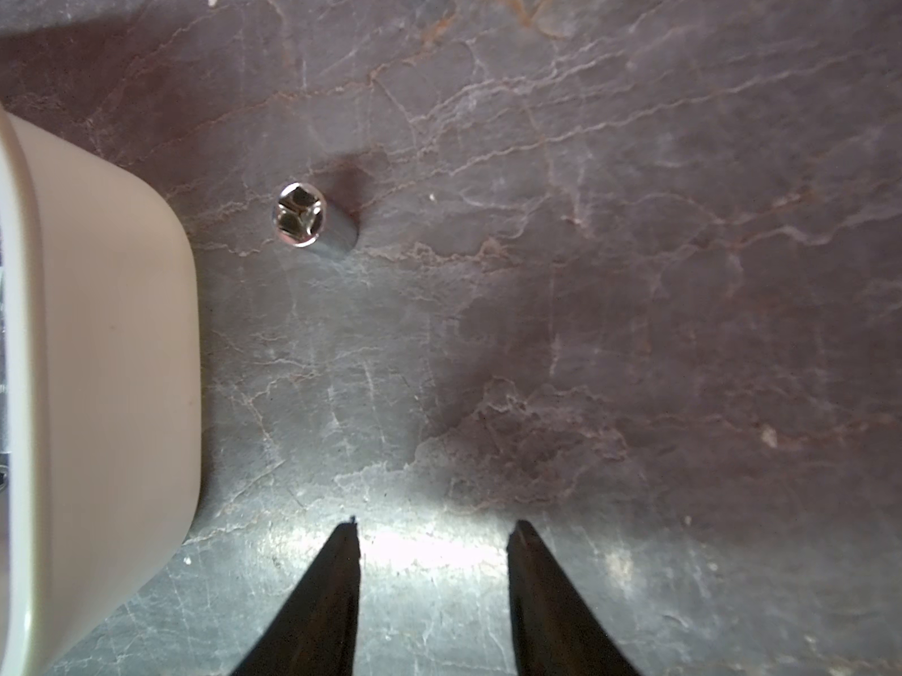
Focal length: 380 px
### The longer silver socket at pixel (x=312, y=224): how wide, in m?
0.016 metres

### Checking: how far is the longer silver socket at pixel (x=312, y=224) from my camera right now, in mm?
111 millimetres

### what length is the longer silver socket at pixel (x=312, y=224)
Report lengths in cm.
2.6 centimetres

